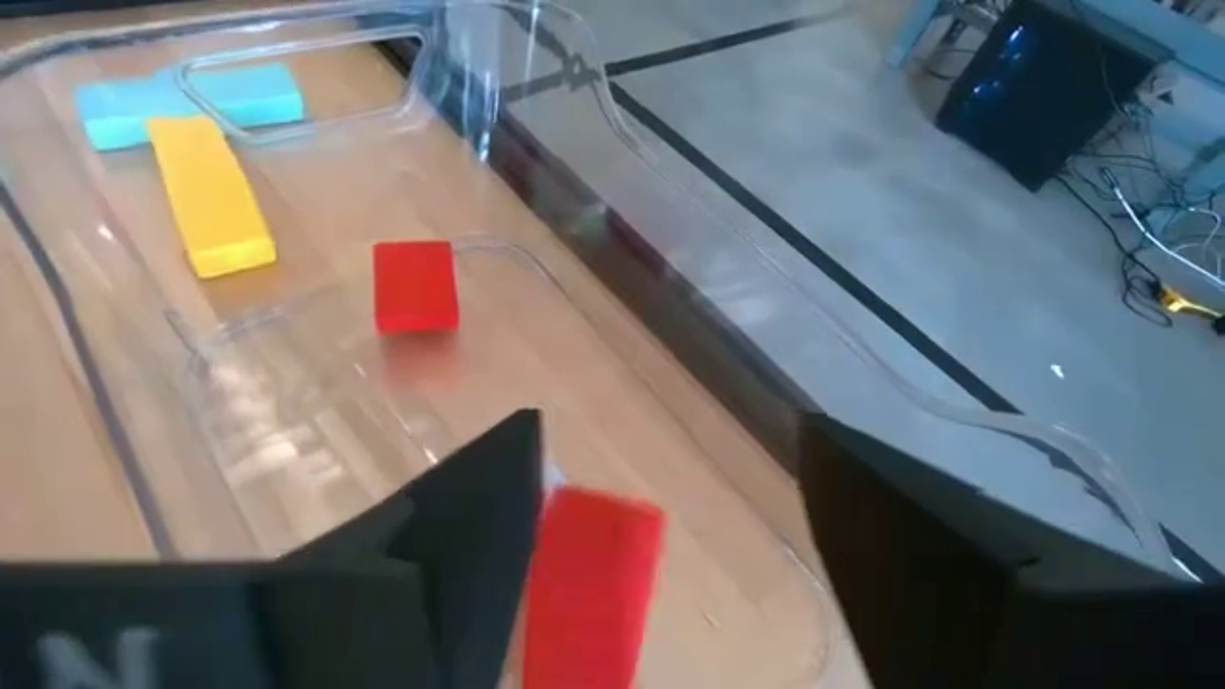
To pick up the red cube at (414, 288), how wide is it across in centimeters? Close to 3.1 cm.
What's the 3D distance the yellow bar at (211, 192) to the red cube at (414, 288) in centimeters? About 10.2 cm apart.
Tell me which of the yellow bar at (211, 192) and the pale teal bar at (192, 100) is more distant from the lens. That would be the pale teal bar.
